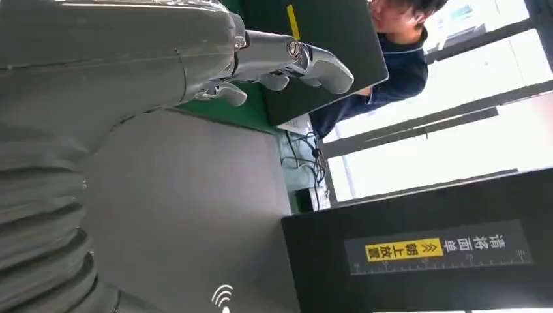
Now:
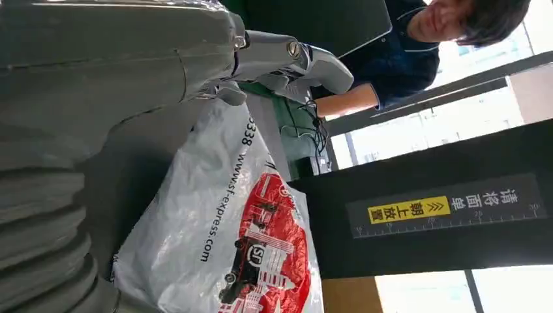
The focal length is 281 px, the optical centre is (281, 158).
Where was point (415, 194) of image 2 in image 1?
[411, 235]
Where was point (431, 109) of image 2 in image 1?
[426, 135]
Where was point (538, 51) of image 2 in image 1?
[529, 83]
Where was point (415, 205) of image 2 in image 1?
[410, 245]
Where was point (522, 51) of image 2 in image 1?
[513, 81]
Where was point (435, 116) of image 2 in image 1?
[430, 141]
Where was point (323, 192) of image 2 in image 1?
[322, 228]
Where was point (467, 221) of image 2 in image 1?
[459, 263]
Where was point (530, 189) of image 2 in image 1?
[517, 235]
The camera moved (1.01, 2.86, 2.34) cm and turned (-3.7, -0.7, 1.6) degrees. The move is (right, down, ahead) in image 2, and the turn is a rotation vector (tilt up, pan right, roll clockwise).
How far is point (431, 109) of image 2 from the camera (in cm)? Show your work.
In image 1: (426, 135)
Lens distortion: small
Corrected for the turn = (426, 135) rotated by (3.7, 0.7, -1.6) degrees = (431, 112)
Shift in y = 112 − 109 = 3 px, too small to triangulate
Depth by eye ≈ 315.5 cm
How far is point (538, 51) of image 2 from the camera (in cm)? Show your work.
In image 1: (529, 83)
Lens distortion: small
Corrected for the turn = (529, 83) rotated by (3.7, 0.7, -1.6) degrees = (538, 55)
Shift in y = 55 − 51 = 4 px, too small to triangulate
Depth by eye ≈ 278.2 cm
